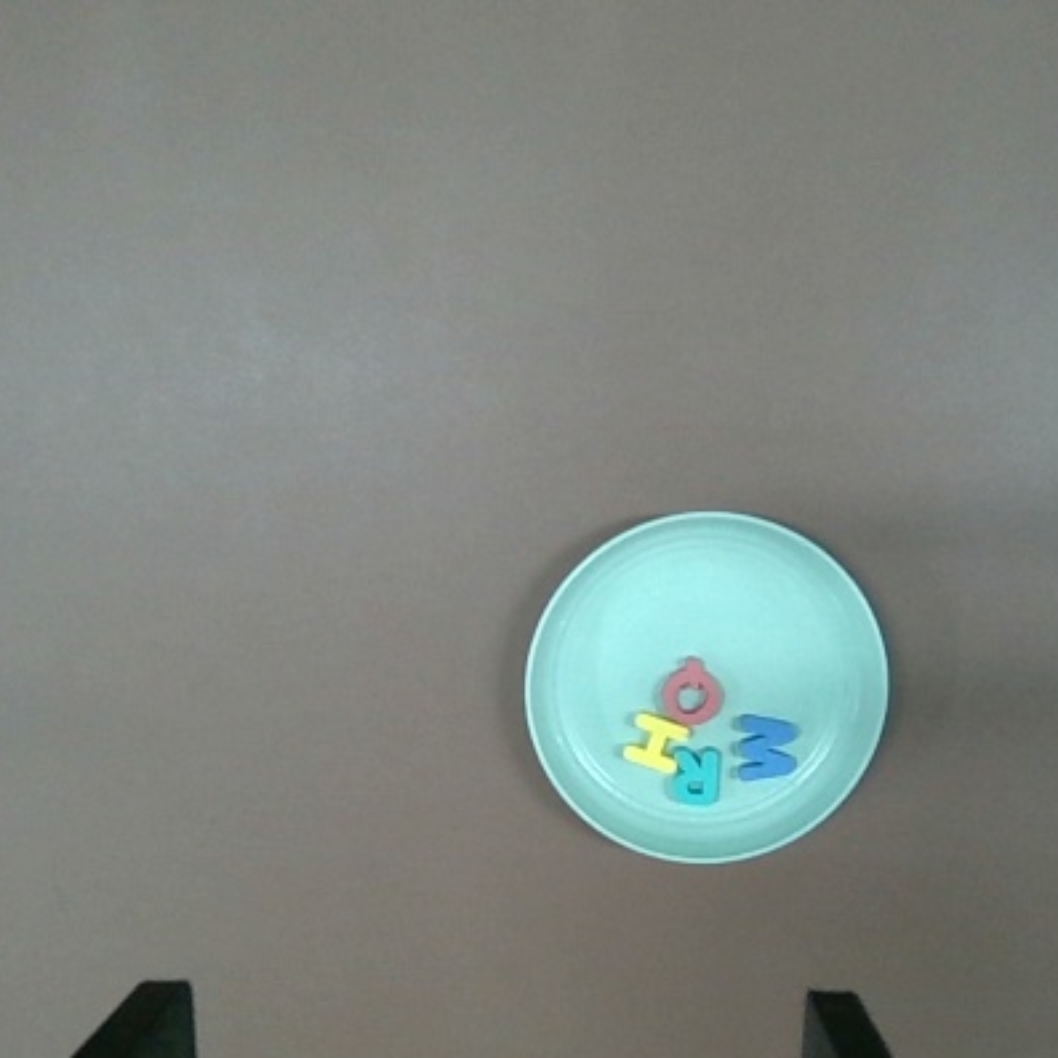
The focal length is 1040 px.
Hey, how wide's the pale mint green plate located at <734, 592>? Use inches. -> Approximately 7.8 in.
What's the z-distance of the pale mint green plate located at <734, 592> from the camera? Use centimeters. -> Approximately 58.2 cm.
